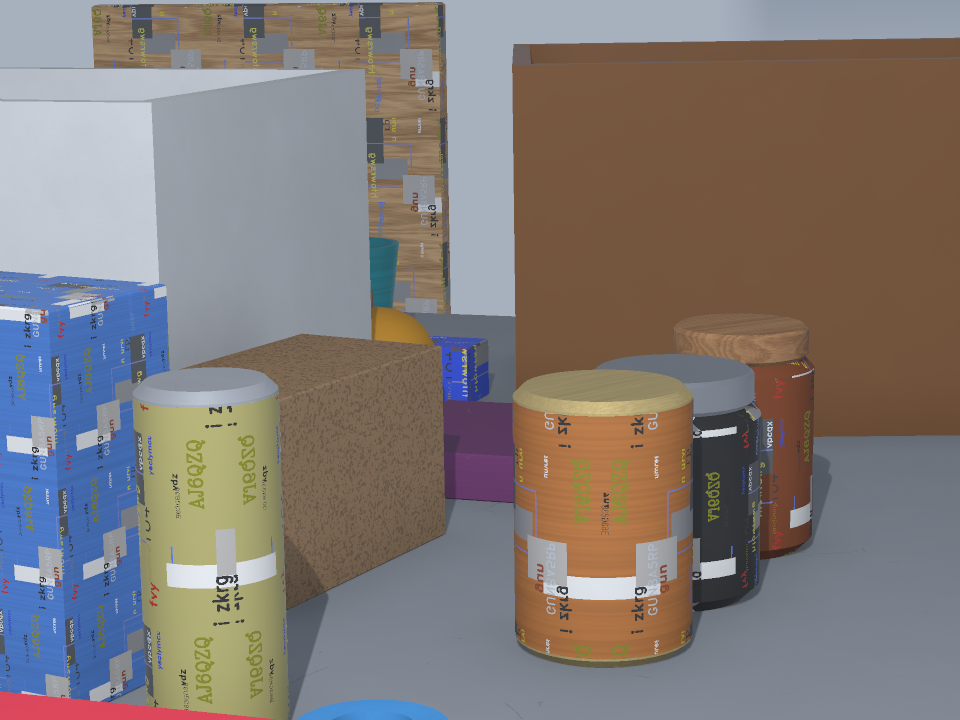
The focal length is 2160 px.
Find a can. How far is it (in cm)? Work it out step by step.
Position in the image: (212, 541)
Edge pixels: (139, 547), (283, 542)
Apparent size = sqrt((283 - 139)**2 + (547 - 542)**2) = 144 px
True size ~ 5.2 cm
Distance from the camera = focal length * true size / apparent size = 2160 * 5.2 / 144 = 78.0 cm
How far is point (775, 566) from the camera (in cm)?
101.1
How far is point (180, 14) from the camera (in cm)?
361.8
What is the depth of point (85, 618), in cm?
82.5
